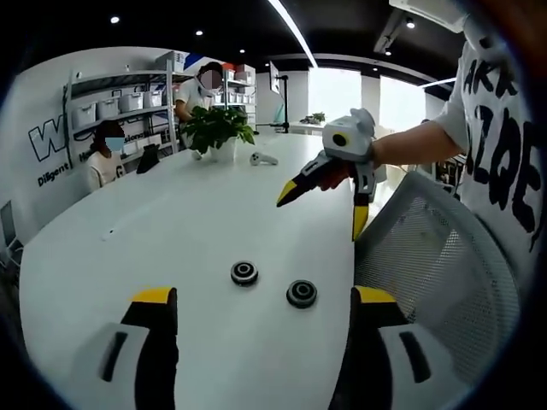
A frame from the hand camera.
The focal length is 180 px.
pixel (x=311, y=68) z-depth = 3.94 m
estimated depth of pixel (x=345, y=101) = 4.10 m
depth reading for pixel (x=138, y=221) = 0.42 m
distance camera to pixel (x=264, y=120) = 4.82 m
pixel (x=237, y=78) camera depth = 3.36 m
pixel (x=175, y=168) depth = 0.84 m
